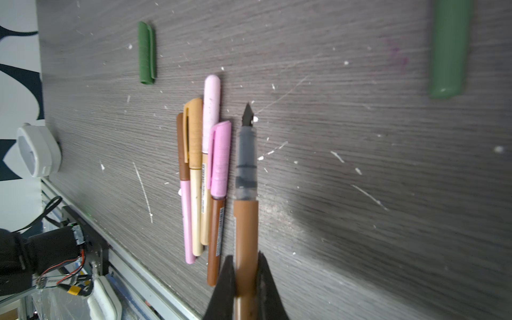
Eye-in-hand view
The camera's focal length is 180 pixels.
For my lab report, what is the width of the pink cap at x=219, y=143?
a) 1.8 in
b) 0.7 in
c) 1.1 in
b

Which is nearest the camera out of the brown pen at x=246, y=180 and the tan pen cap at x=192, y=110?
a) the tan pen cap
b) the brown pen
b

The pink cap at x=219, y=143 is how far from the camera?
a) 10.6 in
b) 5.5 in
b

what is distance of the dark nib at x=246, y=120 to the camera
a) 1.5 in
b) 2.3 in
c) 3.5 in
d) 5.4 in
c

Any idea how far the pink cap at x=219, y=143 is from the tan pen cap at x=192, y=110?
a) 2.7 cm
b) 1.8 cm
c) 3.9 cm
c

